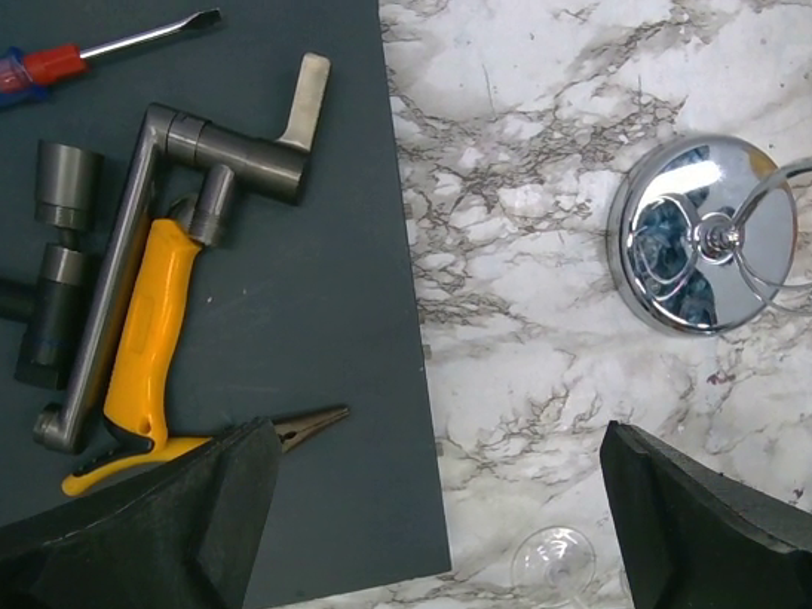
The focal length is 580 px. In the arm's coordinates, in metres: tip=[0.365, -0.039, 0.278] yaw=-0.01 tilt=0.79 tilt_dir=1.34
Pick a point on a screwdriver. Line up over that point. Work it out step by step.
Screwdriver: pixel (17, 76)
Going straight down, the gripper lands at: (380, 354)
Offset right in the image ≈ -0.178 m
Offset up in the image ≈ 0.145 m
Image right, in the arm's axes = (cos(yaw), sin(yaw)) = (cos(-0.01), sin(-0.01)) = (1.000, -0.010)
Image up, in the arm's axes = (-sin(yaw), cos(yaw)) = (0.010, 1.000)
Move = offset right × image right + offset up × image up = -0.178 × (1.000, -0.010) + 0.145 × (0.010, 1.000) = (-0.177, 0.147) m
New position = tip + move = (0.365, -0.039) + (-0.177, 0.147) = (0.188, 0.108) m
Length of the move = √((-0.177)² + 0.147²) = 0.230 m
Already lined up (within 0.02 m)? 0.230 ≥ 0.02, so no
